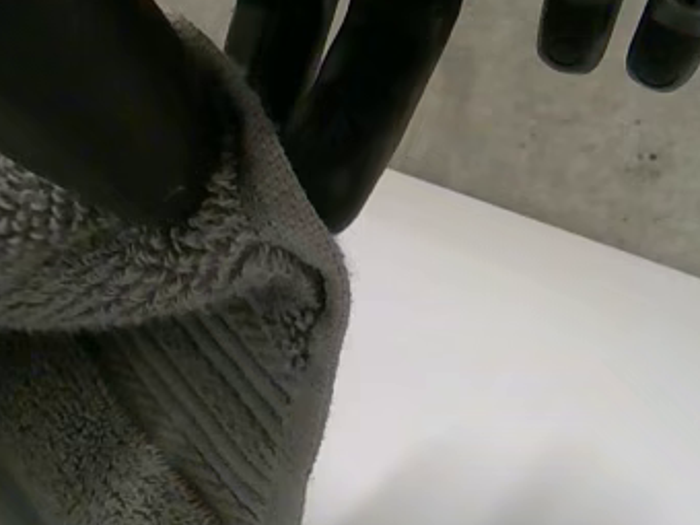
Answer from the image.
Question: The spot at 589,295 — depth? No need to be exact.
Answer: Roughly 55 centimeters

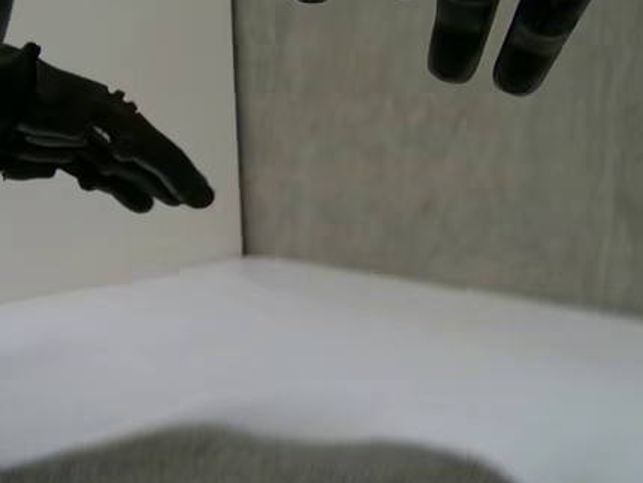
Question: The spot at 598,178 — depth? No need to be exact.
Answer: Roughly 62 centimeters

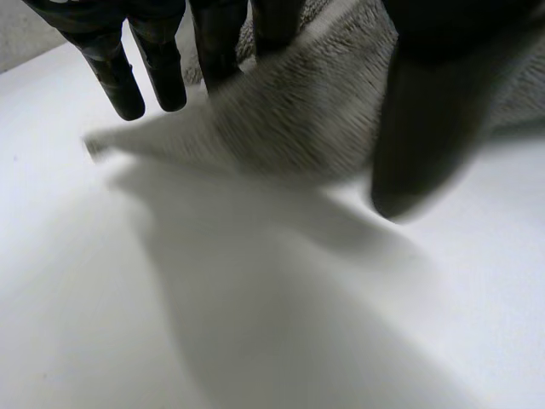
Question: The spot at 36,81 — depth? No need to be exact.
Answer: Roughly 46 centimeters

